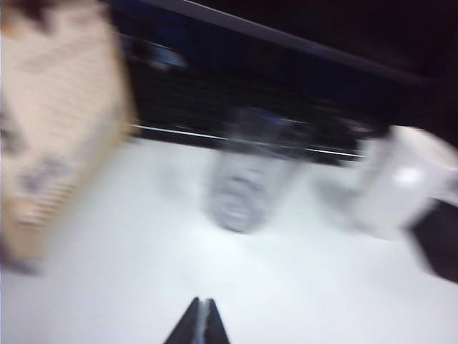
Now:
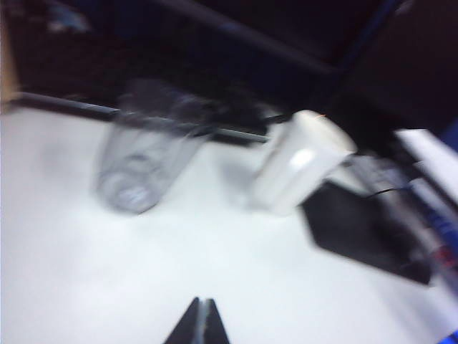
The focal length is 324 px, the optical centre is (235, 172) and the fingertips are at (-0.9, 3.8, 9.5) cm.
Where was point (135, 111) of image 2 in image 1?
[241, 138]
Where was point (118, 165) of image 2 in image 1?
[225, 187]
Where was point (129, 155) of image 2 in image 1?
[234, 178]
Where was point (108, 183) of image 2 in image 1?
[217, 203]
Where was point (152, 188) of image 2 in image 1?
[256, 207]
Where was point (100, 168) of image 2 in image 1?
[211, 190]
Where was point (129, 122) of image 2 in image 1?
[234, 148]
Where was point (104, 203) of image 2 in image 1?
[215, 221]
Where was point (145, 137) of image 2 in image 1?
[248, 161]
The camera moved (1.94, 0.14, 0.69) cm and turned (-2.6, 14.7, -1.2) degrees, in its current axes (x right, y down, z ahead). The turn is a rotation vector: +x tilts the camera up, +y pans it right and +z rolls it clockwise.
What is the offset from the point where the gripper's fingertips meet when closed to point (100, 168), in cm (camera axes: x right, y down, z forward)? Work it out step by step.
In image 1: (211, 190)
Lens distortion: small
Without the rotation = (211, 190) rotated by (2.6, -14.7, 1.2) degrees = (124, 174)
Parallax in x = 124 - 100 = 24 px
Pixels from centre = 124 - 235 = -111 px
Depth = (focal length · move right - pixels from centre · move ahead) / parallax = (324 · 1.94 - (-111) · 0.69) / 24 = (628.56 - (-76.59)) / 24 = 705.15 / 24 = 29.4 cm
Right of the camera ≈ -12.1 cm
Down from the camera ≈ -0.4 cm
Offset = (right, down, depth) - fingertips = (-12.1, -0.4, 29.4) - (-0.9, 3.8, 9.5) = (-11.2, -4.2, 19.9) cm
Would closing now pinch that exact spot? no
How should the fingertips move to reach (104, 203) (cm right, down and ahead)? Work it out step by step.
In image 1: (215, 221)
Lens distortion: small
Without the rotation = (215, 221) rotated by (2.6, -14.7, 1.2) degrees = (128, 207)
Parallax in x = 128 - 104 = 24 px
Pixels from centre = 128 - 235 = -107 px
Depth = (focal length · move right - pixels from centre · move ahead) / parallax = (324 · 1.94 - (-107) · 0.69) / 24 = (628.56 - (-73.83)) / 24 = 702.39 / 24 = 29.3 cm
Right of the camera = (x - centre x) · depth / focal length = (104 - 235) · 29.3 / 324 = -11.8 cm
Down from the camera = (y - centre y) · depth / focal length = (203 - 172) · 29.3 / 324 = 2.8 cm
Offset = (right, down, depth) - fingertips = (-11.8, 2.8, 29.3) - (-0.9, 3.8, 9.5) = (-10.9, -1.0, 19.8) cm
Would closing now pinch that exact spot? no
